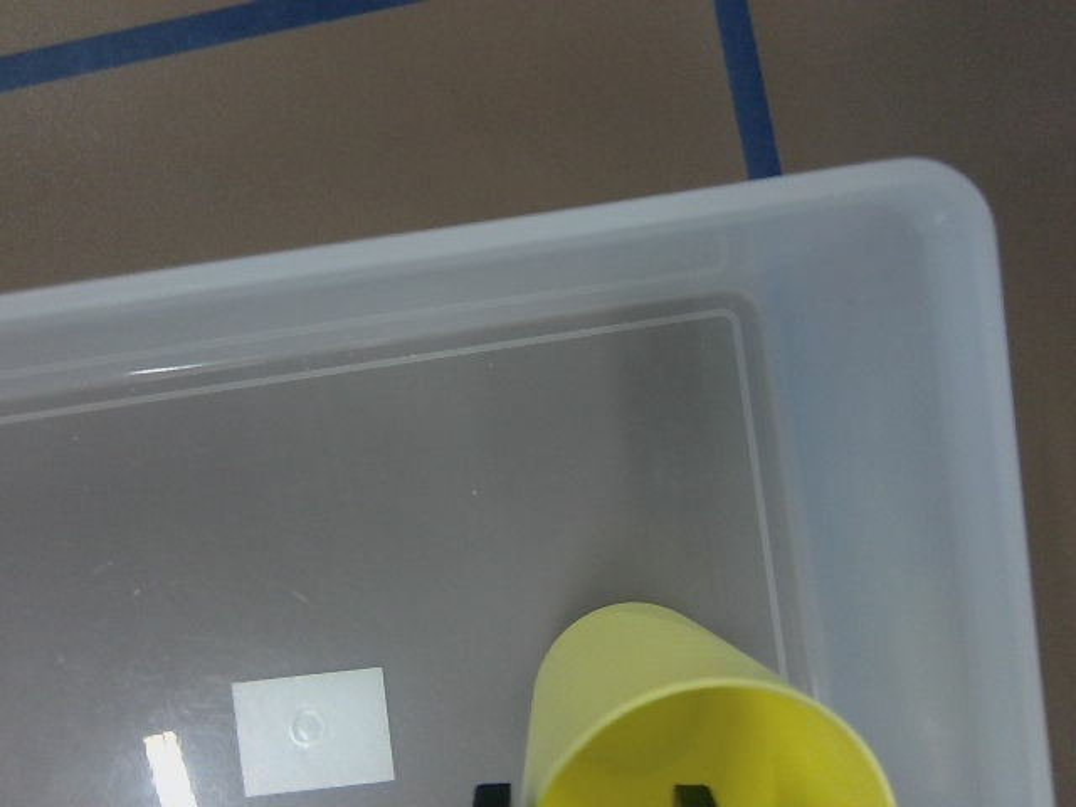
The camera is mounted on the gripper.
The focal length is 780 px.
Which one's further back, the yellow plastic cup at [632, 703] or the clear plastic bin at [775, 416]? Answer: clear plastic bin
